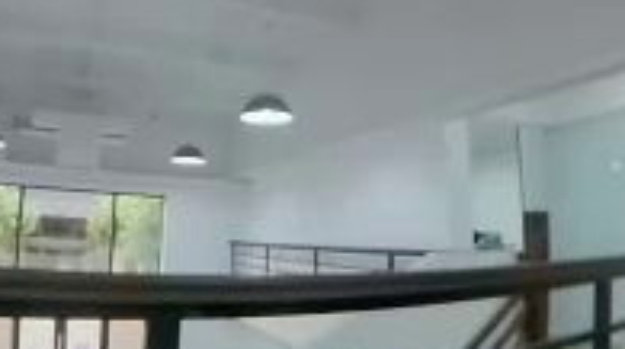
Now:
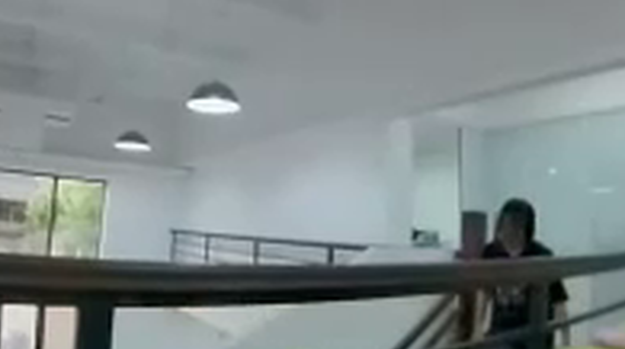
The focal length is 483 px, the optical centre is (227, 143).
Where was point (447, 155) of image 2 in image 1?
[506, 155]
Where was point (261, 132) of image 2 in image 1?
[316, 141]
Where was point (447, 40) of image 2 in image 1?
[498, 37]
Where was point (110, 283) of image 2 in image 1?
[165, 296]
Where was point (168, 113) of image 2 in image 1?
[222, 126]
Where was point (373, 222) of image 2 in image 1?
[433, 226]
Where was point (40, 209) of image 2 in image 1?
[100, 226]
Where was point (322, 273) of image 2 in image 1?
[374, 280]
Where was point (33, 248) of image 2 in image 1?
[95, 264]
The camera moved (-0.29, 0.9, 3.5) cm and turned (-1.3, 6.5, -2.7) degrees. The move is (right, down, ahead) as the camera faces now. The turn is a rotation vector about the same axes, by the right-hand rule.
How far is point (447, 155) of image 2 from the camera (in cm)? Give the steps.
In image 1: (506, 155)
Lens distortion: too large to triangulate
Depth by eye ≈ 529.3 cm
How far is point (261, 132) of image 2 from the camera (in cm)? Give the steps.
In image 1: (316, 141)
Lens distortion: small
Without the rotation = (316, 141) rotated by (1.3, -6.5, 2.7) degrees = (261, 133)
Disparity in y = 133 - 132 = 1 px, too small to triangulate
Depth by eye ≈ 609.8 cm
